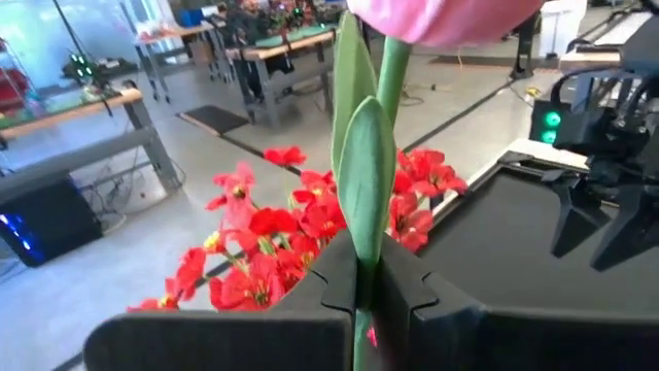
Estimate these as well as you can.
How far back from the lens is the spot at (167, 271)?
206cm.

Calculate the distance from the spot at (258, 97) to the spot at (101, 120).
160cm.

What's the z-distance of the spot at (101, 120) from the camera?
305cm.

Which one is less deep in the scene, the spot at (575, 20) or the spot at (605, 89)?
The spot at (605, 89).

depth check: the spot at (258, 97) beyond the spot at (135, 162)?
Yes.

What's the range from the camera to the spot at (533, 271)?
51cm.

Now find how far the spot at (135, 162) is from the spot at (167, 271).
166cm.

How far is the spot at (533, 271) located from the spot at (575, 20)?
437cm.

